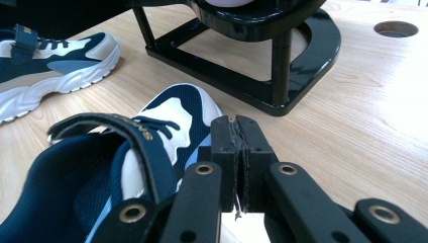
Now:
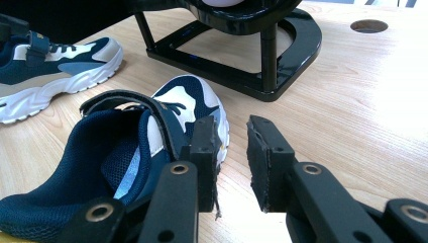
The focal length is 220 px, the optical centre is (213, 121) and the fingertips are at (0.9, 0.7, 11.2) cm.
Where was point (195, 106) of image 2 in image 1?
[191, 125]
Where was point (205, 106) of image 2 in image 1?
[203, 125]
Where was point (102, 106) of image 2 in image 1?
[73, 131]
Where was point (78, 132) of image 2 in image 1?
[41, 163]
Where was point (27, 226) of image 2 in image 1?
out of view
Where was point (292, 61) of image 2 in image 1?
[306, 68]
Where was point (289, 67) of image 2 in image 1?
[302, 76]
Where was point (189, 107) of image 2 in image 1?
[183, 127]
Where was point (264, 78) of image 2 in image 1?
[274, 89]
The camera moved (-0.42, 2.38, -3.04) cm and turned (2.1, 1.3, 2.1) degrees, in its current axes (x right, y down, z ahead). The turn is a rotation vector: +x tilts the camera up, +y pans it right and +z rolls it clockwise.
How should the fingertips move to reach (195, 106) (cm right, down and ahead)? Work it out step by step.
Same point in image 1: (191, 125)
Lens distortion: small
Without the rotation = (191, 125) rotated by (-2.1, -1.3, -2.1) degrees = (186, 134)
Disparity in y = 134 - 106 = 28 px
Pixels from centre = 134 - 121 = 13 px
Depth = (focal length * move down - pixels from centre * move ahead) / disparity = (220 * 2.38 - 13 * (-3.04)) / 28 = (523.6 - (-39.52)) / 28 = 563.12 / 28 = 20.1 cm
Right of the camera = (x - centre x) * depth / focal length = (195 - 213) * 20.1 / 220 = -1.6 cm
Down from the camera = (y - centre y) * depth / focal length = (106 - 121) * 20.1 / 220 = -1.4 cm
From the fingertips = (right, down, depth) - fingertips = (-1.6, -1.4, 20.1) - (0.9, 0.7, 11.2) = (-2.5, -2.1, 8.9) cm
Is that point where the fingertips would close? no
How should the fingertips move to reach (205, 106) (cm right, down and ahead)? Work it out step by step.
Same point in image 1: (203, 125)
Lens distortion: small
Without the rotation = (203, 125) rotated by (-2.1, -1.3, -2.1) degrees = (198, 134)
Disparity in y = 134 - 106 = 28 px
Pixels from centre = 134 - 121 = 13 px
Depth = (focal length * move down - pixels from centre * move ahead) / disparity = (220 * 2.38 - 13 * (-3.04)) / 28 = (523.6 - (-39.52)) / 28 = 563.12 / 28 = 20.1 cm
Right of the camera = (x - centre x) * depth / focal length = (205 - 213) * 20.1 / 220 = -0.7 cm
Down from the camera = (y - centre y) * depth / focal length = (106 - 121) * 20.1 / 220 = -1.4 cm
From the fingertips = (right, down, depth) - fingertips = (-0.7, -1.4, 20.1) - (0.9, 0.7, 11.2) = (-1.6, -2.1, 8.9) cm
Is that point where the fingertips would close? no
